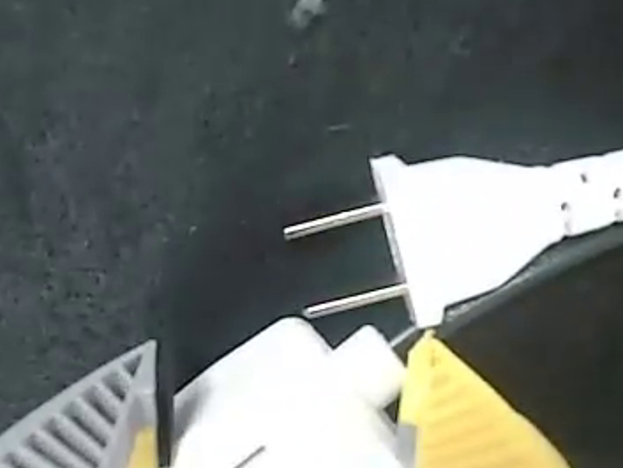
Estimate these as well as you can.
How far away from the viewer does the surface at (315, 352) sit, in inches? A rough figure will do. 5 inches
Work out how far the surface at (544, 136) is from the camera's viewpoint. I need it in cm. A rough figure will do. 12 centimetres
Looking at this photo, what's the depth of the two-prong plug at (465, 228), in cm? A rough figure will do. 11 centimetres
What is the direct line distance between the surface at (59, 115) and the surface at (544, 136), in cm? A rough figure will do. 7 centimetres
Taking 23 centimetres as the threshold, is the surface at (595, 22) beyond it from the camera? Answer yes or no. no
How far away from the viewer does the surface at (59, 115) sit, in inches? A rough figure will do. 5 inches
